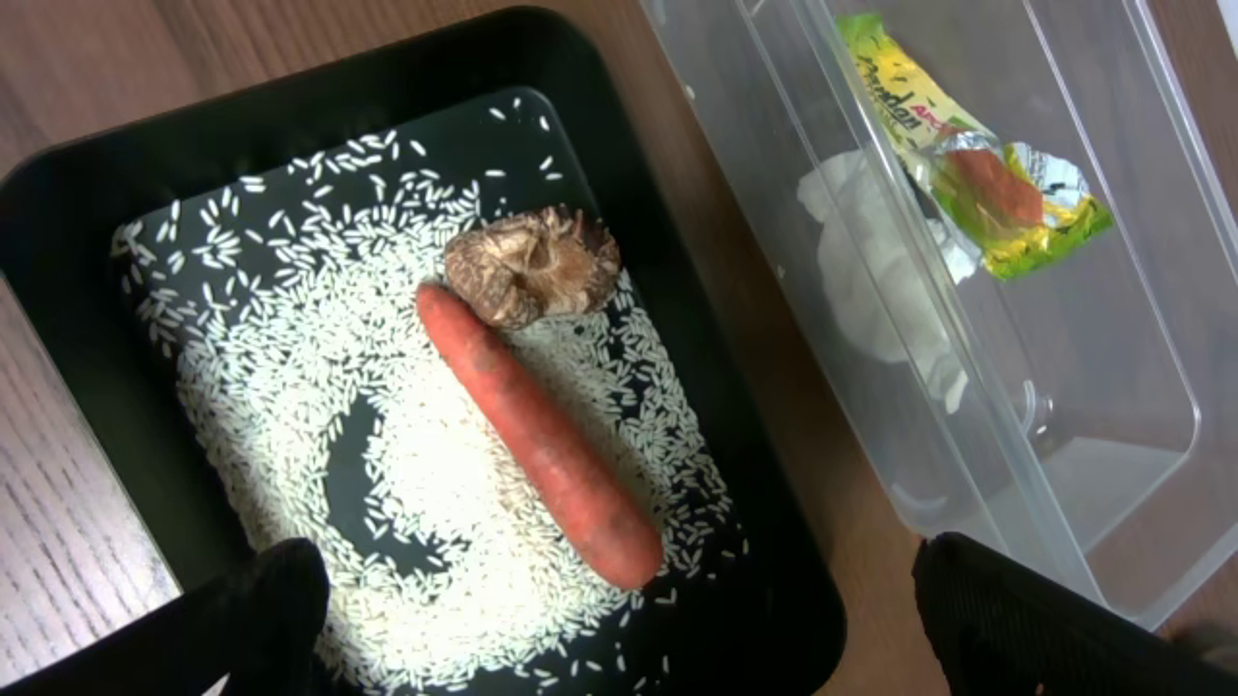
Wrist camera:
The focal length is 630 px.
If this photo were flipped horizontally, left to right, would the carrot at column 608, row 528 be on the right or left side of the snack wrapper?
a. left
b. right
-> b. right
To reach the carrot starting at the snack wrapper, which would be the wrong way to move in the image, right or left?
a. right
b. left
-> a. right
Suppose the picture is drawn on a screen starting at its bottom row. Which shows up first, the carrot or the snack wrapper?
a. the carrot
b. the snack wrapper
-> a. the carrot
